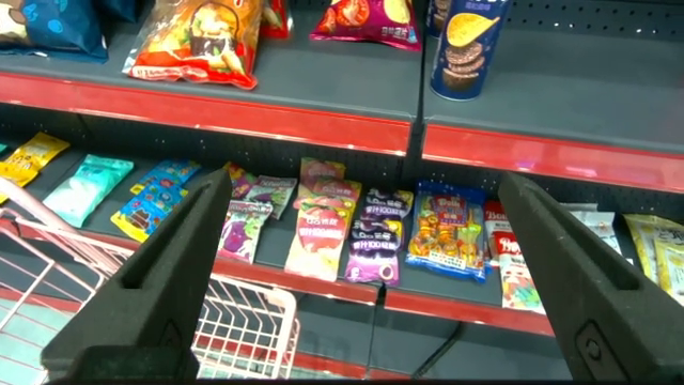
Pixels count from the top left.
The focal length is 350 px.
Locate any candy packets with one point.
(320,231)

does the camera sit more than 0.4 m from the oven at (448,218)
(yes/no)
not visible

